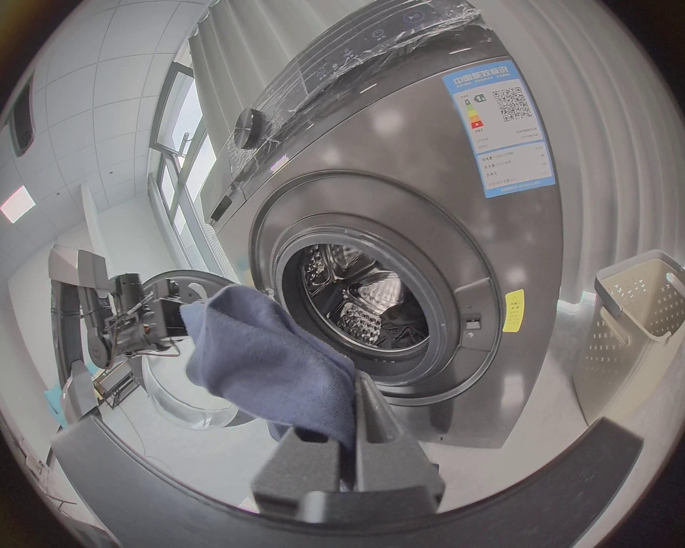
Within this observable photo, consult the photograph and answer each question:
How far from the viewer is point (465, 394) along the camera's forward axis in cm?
23.1

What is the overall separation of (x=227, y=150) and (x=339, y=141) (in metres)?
0.23

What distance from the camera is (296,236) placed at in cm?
26.5

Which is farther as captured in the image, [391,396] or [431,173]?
[391,396]

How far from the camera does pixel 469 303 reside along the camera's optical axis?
181 millimetres

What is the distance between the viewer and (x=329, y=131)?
16.2cm

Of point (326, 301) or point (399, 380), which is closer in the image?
point (399, 380)

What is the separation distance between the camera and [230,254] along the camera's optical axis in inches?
15.88

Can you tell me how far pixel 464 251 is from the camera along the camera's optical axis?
0.16 m

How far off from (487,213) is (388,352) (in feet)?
1.14

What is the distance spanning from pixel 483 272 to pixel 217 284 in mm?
446

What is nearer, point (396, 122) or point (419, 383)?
point (396, 122)

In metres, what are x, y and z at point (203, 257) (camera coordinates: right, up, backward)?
(-1.866, 0.221, -2.126)

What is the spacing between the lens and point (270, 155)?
0.21 meters

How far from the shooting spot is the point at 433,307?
0.20 meters

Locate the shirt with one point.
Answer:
(272, 364)

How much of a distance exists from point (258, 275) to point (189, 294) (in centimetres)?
15.8

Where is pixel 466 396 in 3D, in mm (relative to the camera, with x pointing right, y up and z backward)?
(202, -201, -233)
